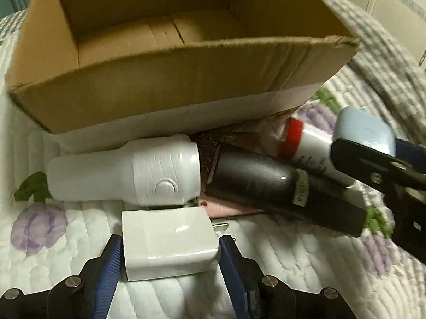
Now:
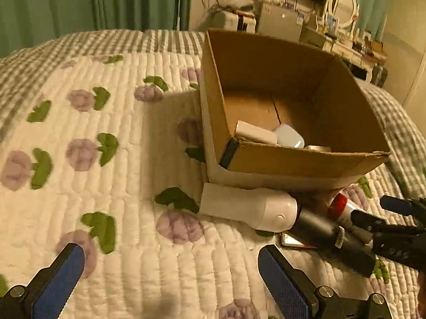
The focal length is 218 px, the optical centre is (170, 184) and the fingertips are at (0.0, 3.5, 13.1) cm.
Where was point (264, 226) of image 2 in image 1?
[149, 199]
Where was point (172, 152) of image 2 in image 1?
[32, 129]
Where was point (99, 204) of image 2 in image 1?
out of view
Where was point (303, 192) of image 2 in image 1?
[223, 128]
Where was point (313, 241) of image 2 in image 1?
[255, 202]
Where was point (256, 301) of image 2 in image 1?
out of view
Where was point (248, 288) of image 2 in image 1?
[133, 308]
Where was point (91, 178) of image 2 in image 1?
out of view
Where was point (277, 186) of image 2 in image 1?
[167, 130]
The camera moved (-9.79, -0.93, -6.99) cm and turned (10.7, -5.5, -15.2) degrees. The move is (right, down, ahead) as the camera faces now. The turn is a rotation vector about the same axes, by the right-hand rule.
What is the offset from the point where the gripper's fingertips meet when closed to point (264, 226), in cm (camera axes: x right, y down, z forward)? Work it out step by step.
Match in image 1: (149, 199)
Lens distortion: too large to triangulate
Depth ≈ 19.0 cm
Right of the camera ≈ 9.0 cm
Down from the camera ≈ 3.9 cm
Offset = (right, down, depth) - fingertips = (9.0, 3.9, 19.0) - (0.0, 3.5, 13.1) = (9.0, 0.4, 5.9) cm
Between the fingers? no
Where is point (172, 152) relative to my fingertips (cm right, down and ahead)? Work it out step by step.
Match in image 1: (32, 129)
Lens distortion: too large to triangulate
Depth ≈ 25.7 cm
Right of the camera = (x - centre x) · depth / focal length = (172 - 170) · 25.7 / 218 = 0.2 cm
Down from the camera = (y - centre y) · depth / focal length = (152 - 184) · 25.7 / 218 = -3.8 cm
Offset = (right, down, depth) - fingertips = (0.2, -3.8, 25.7) - (0.0, 3.5, 13.1) = (0.2, -7.3, 12.6) cm
Between the fingers? no
